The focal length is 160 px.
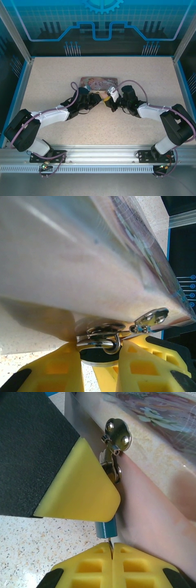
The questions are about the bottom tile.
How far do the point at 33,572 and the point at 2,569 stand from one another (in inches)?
1.77

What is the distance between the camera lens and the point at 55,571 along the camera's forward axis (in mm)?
63

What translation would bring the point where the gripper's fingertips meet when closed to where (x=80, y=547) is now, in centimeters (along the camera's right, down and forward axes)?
(-3.0, 3.6, 11.0)

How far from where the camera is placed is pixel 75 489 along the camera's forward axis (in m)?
0.067

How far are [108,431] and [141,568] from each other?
7.1cm

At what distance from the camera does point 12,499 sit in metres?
0.058

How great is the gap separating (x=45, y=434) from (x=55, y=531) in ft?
0.616

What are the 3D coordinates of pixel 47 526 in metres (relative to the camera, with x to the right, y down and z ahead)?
(-0.072, 0.052, 0.233)

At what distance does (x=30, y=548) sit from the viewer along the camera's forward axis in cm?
21.8

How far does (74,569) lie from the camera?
0.065 meters

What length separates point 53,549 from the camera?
21.0cm

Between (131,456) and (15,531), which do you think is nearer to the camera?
(131,456)

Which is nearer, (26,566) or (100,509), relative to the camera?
(100,509)

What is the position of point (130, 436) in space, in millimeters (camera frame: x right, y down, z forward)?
(15, -25, 75)

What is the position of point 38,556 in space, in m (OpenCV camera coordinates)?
(-0.076, 0.086, 0.209)

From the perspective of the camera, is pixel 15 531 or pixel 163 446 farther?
pixel 15 531

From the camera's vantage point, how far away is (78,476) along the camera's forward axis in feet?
0.218

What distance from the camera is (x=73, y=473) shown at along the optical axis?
6.5 cm

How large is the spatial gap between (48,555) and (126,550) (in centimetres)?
15.7

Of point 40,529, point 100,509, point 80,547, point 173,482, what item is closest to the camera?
point 173,482

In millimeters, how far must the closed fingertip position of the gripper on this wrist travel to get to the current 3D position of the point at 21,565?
167

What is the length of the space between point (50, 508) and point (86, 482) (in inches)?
0.72

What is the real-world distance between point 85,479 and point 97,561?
37mm

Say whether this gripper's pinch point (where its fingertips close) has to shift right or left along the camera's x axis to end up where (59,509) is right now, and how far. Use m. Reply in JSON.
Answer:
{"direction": "left", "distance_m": 0.024}

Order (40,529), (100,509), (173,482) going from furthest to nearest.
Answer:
1. (40,529)
2. (100,509)
3. (173,482)

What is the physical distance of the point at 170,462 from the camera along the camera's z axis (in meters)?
0.060

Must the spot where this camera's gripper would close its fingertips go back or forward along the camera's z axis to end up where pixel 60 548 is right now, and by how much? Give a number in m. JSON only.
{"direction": "forward", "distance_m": 0.116}
